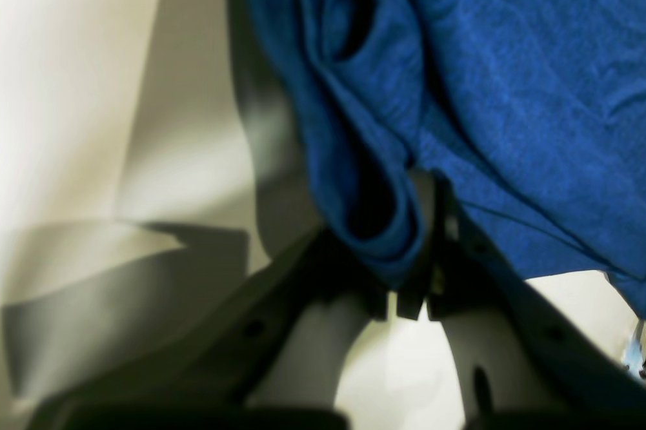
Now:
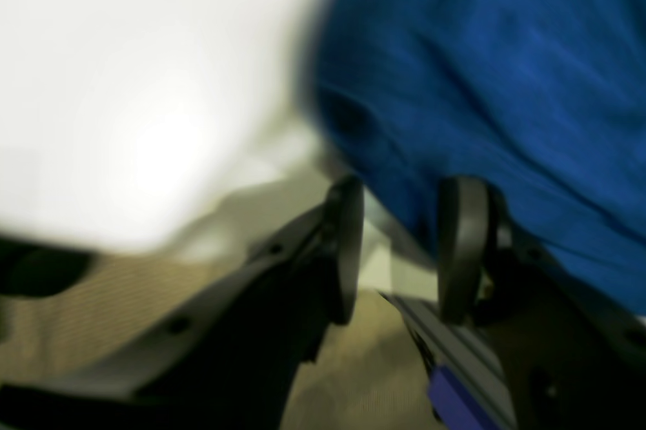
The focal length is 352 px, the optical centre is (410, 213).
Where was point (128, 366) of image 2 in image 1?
on the gripper
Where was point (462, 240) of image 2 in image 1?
moved
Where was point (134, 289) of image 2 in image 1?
out of view
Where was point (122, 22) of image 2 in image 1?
out of view
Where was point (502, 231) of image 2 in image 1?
on the gripper
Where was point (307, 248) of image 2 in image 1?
on the gripper
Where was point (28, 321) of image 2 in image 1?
out of view
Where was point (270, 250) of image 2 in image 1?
on the gripper
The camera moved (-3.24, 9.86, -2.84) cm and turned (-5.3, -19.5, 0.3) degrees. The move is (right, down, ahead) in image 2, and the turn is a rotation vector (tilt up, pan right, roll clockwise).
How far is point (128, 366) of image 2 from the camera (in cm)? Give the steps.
Match in image 1: it moves with the camera, so can't triangulate
Estimated depth ~ 5.1 cm
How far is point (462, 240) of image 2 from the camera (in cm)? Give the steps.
Match in image 1: it moved, so can't triangulate
Estimated depth ~ 8.7 cm
